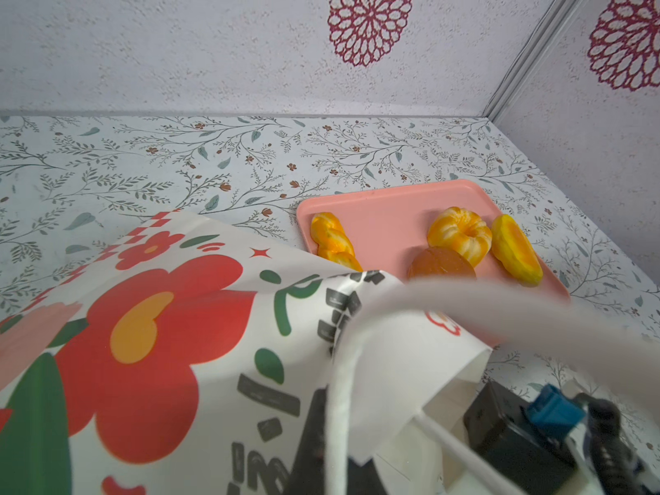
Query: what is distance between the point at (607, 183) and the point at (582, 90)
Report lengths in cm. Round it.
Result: Around 21 cm
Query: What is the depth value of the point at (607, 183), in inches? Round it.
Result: Around 24 in
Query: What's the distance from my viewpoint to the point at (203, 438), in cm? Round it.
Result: Around 12 cm
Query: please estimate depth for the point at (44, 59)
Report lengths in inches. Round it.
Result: Around 16 in
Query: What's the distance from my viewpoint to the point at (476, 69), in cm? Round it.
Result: Around 68 cm
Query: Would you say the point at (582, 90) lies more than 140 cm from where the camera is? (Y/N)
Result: N
